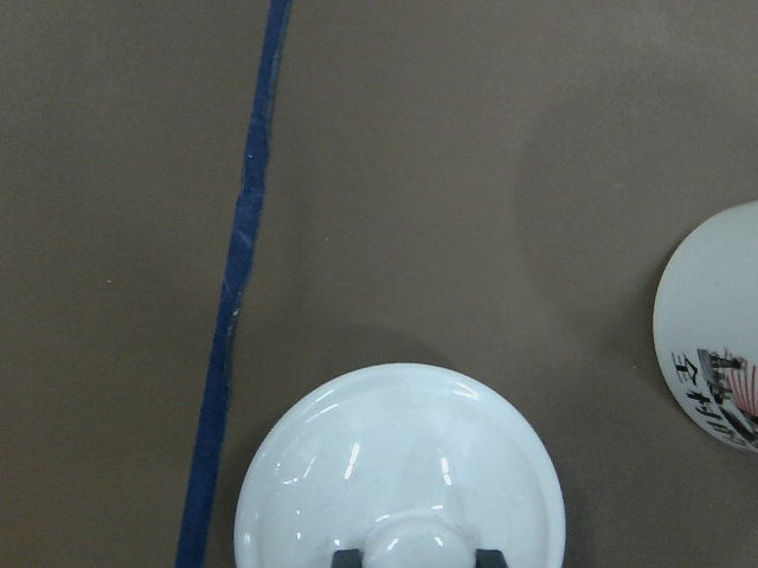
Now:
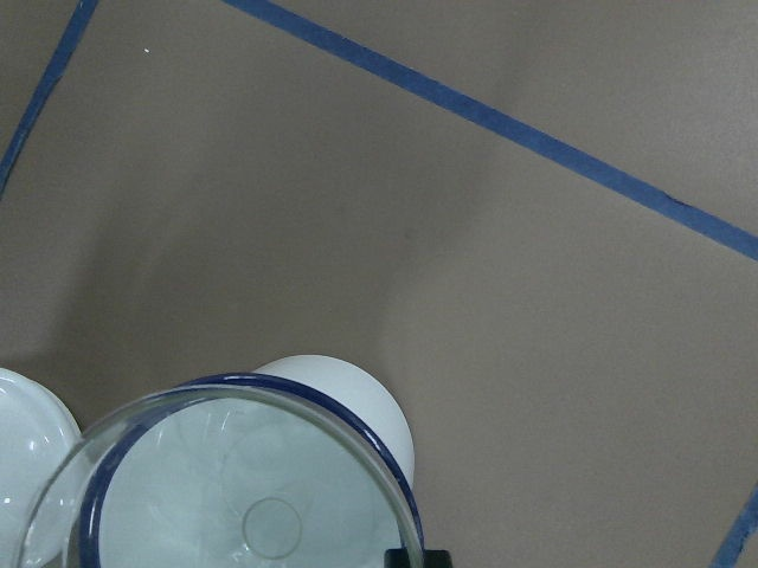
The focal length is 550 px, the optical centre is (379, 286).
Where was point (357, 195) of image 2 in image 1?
[703, 19]
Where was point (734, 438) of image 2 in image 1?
out of view
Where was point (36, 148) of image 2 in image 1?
[295, 70]
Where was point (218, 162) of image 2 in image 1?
[537, 24]
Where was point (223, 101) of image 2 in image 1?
out of view
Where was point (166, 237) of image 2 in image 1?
[505, 130]
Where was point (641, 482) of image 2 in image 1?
out of view
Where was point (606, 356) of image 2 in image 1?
out of view
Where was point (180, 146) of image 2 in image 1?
[484, 17]
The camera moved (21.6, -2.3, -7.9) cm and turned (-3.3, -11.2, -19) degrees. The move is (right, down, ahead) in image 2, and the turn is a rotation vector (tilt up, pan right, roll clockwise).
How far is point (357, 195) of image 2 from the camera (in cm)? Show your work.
Match in image 1: (703, 19)
Lens distortion: small
With the camera's turn undone = (703, 19) rotated by (3.3, 11.2, 19) degrees = (976, 95)
Disparity in x = 976 − 357 = 619 px
Pixels from centre = 976 − 379 = 597 px
Depth = (focal length × move right − pixels from centre × move ahead) / disparity = (550 × 21.6 − 597 × (-7.9)) / 619 = (11880 − (-4716.3)) / 619 = 16596.3 / 619 = 26.8 cm
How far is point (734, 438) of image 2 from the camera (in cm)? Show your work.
Match in image 1: out of view, so can't triangulate
Depth by eye ≈ 24.9 cm
